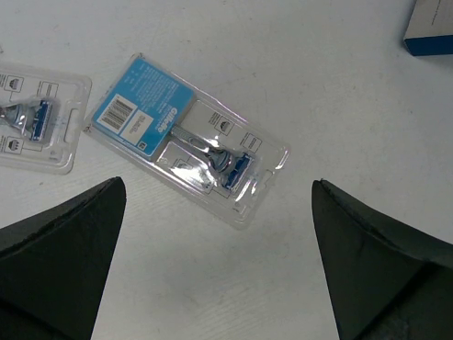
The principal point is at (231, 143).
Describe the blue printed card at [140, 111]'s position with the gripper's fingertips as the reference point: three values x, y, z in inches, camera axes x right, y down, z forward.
[-3.3, -1.9, 8.0]
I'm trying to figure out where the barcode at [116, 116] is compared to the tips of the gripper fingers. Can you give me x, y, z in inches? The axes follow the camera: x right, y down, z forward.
[-4.2, -1.7, 7.9]
